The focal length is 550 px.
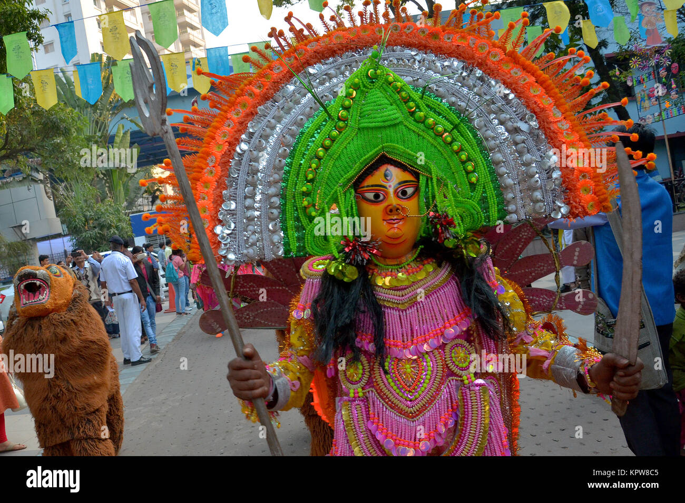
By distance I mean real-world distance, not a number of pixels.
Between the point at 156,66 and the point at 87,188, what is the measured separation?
18.1 metres

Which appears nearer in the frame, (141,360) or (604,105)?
(604,105)

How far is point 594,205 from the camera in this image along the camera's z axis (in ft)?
6.64

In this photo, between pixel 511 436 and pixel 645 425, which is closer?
pixel 511 436

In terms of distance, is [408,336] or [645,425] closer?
[408,336]

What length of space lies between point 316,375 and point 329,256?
19.3 inches

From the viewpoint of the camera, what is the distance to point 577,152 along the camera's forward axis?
80.7 inches

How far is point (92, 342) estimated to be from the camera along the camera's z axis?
12.2ft

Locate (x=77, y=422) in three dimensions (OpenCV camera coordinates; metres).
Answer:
(-1.73, 1.12, 3.58)

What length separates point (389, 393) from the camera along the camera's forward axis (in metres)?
1.98

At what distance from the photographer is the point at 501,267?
7.79ft

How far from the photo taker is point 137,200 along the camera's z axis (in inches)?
1090

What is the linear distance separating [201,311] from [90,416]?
9.77 metres

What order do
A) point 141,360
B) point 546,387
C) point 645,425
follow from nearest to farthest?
point 645,425 < point 546,387 < point 141,360

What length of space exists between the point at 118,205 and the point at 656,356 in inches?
902

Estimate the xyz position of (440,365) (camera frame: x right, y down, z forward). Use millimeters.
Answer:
(358, 415, 1996)

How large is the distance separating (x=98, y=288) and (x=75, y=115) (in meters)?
4.26

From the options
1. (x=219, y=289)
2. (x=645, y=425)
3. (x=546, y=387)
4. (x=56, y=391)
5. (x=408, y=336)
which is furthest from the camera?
(x=546, y=387)

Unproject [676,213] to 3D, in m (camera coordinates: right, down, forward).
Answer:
(8.41, -0.95, 13.77)

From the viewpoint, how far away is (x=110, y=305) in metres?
9.38

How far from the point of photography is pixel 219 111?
2195 mm

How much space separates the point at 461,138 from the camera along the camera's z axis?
208cm

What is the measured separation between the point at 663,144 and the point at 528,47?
2394cm
